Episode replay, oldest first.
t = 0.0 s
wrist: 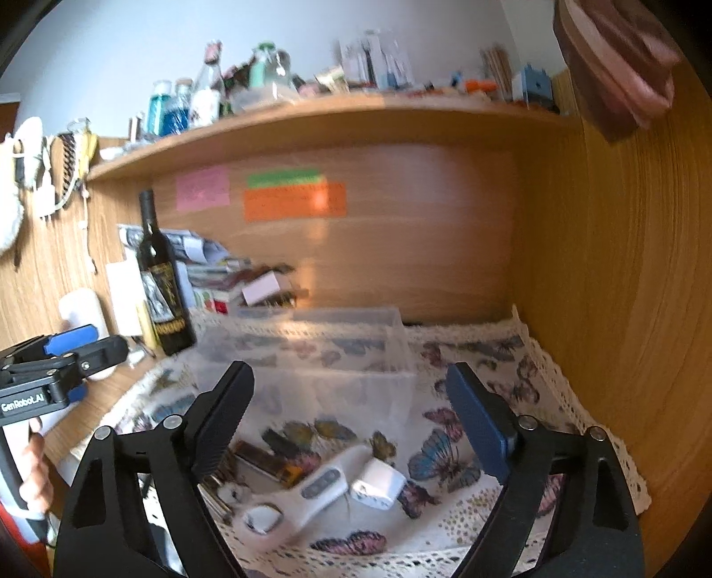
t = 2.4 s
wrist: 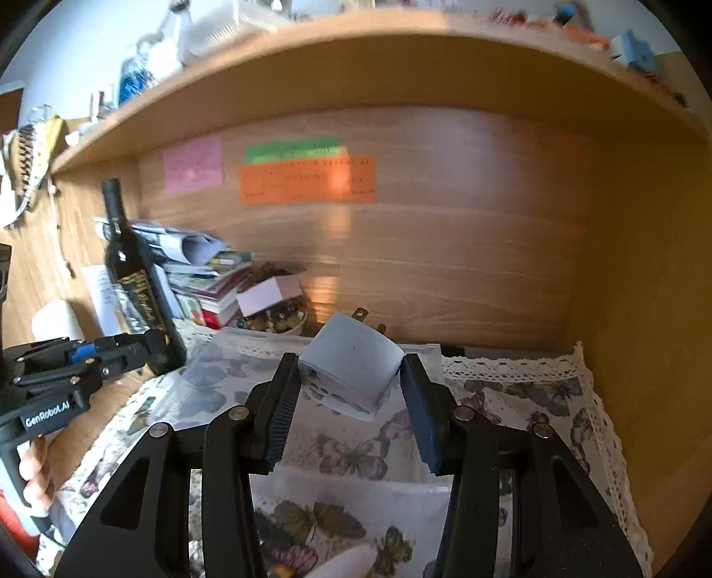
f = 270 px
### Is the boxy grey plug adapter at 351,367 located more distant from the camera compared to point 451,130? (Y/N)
N

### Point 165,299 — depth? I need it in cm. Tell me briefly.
I'd say 32.5 cm.

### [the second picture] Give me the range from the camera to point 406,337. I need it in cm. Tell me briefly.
I'd say 41.9 cm.

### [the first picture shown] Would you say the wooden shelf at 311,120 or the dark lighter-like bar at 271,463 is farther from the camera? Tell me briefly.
The wooden shelf is farther.

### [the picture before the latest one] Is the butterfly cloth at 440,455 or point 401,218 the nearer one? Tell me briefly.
The butterfly cloth at 440,455, by the look of it.

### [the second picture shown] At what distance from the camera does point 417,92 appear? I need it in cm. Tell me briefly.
Roughly 20.5 cm from the viewpoint.

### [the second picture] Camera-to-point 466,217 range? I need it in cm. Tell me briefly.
Close to 32.0 cm.

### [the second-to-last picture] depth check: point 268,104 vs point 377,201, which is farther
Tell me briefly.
Point 377,201, it's more distant.

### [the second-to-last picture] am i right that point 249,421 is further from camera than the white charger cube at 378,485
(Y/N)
Y

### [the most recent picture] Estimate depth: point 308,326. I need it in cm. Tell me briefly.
It's roughly 44.6 cm from the lens.

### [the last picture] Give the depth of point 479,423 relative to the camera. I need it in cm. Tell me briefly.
Point 479,423 sits about 6.6 cm away.

